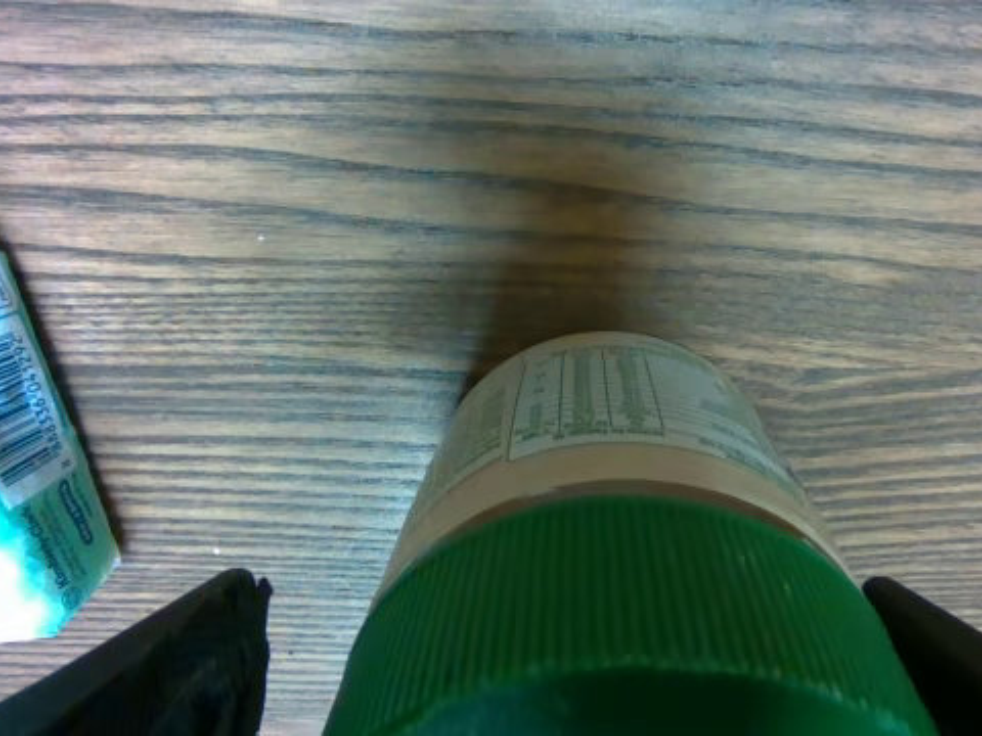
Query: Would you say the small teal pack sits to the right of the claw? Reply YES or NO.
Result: NO.
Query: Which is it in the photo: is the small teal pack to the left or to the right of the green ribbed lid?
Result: Left.
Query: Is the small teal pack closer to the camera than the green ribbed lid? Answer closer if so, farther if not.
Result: Farther.
